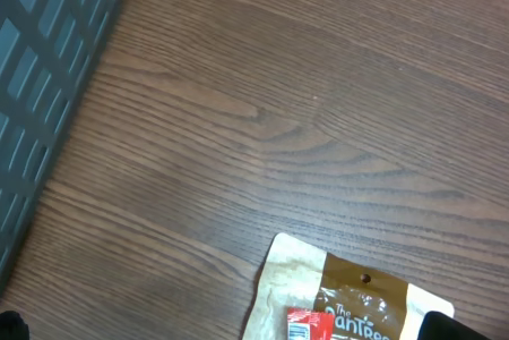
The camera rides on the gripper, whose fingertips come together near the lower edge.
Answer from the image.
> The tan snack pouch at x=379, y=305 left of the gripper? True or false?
false
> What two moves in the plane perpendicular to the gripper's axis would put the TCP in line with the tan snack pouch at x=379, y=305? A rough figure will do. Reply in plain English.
You'd move 12cm to the right and 12cm down.
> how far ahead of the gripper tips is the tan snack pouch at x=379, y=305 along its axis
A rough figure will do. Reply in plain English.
Close to 15cm.
